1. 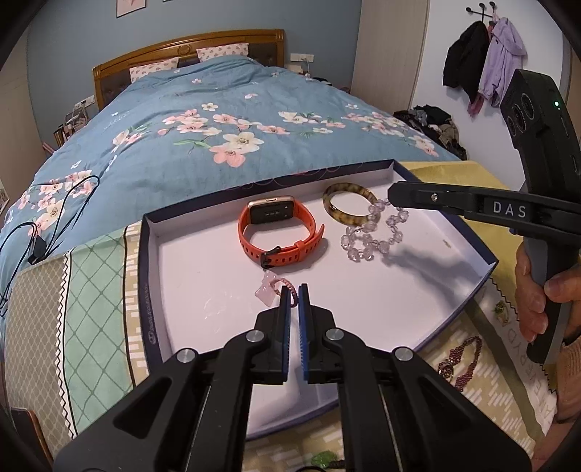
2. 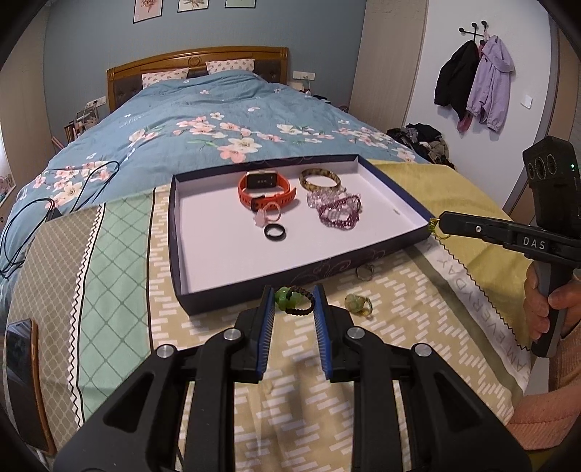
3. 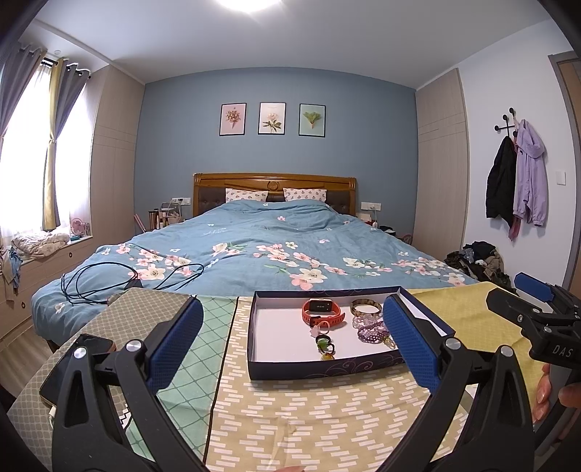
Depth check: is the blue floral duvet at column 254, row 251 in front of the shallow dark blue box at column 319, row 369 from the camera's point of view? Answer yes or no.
no
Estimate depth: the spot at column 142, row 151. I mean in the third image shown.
226.6 centimetres
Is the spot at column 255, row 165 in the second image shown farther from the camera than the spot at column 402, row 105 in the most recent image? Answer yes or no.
no
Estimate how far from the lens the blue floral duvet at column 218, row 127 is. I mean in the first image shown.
50.9 centimetres
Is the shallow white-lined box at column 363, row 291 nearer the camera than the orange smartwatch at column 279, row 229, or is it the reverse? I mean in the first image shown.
the shallow white-lined box
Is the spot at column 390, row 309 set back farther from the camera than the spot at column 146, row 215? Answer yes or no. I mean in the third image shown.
no
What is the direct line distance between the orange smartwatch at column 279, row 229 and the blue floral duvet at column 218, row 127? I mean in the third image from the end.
44.4 centimetres
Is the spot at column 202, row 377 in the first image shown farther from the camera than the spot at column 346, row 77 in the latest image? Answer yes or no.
no
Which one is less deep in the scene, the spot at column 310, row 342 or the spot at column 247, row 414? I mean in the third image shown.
the spot at column 247, row 414
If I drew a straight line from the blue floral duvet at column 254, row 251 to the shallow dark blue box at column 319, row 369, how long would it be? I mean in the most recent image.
66.0 centimetres
